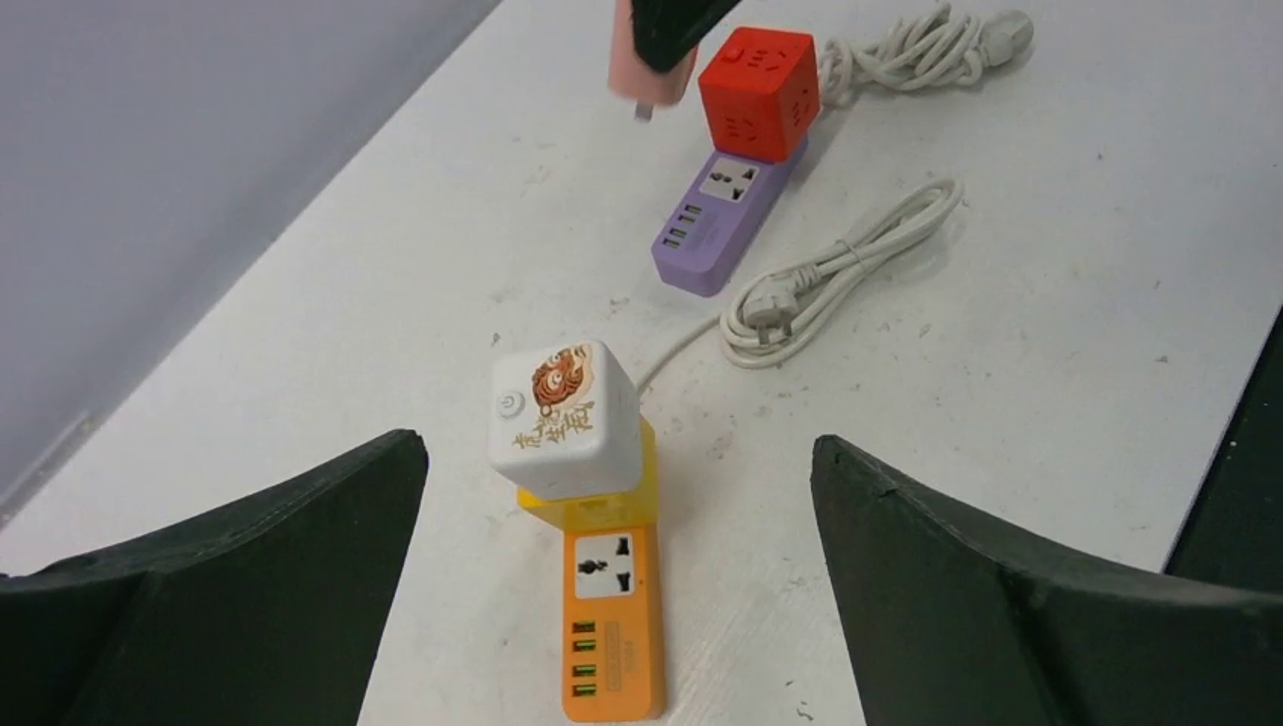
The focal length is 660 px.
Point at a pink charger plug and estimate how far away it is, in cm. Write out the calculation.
Position in the image: (657, 89)
Endpoints: (612, 43), (682, 96)
Size in the image = sqrt((682 - 612)^2 + (96 - 43)^2) = 88 px
Real size: about 2.7 cm
Distance from the camera = focal length * real size / size in the image = 660 * 2.7 / 88 = 20.3 cm
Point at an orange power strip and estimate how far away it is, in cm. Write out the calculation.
Position in the image: (611, 634)
Endpoints: (565, 623), (661, 623)
Size in the image = 661 - 565 = 96 px
Real size: about 5.3 cm
Distance from the camera = focal length * real size / size in the image = 660 * 5.3 / 96 = 36.4 cm
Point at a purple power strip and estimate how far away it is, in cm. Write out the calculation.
Position in the image: (723, 207)
Endpoints: (693, 184), (760, 225)
Size in the image = sqrt((760 - 693)^2 + (225 - 184)^2) = 79 px
Real size: about 5.6 cm
Distance from the camera = focal length * real size / size in the image = 660 * 5.6 / 79 = 46.8 cm
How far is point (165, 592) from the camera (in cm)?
6.9
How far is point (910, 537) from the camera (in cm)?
9.4
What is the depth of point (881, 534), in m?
0.106
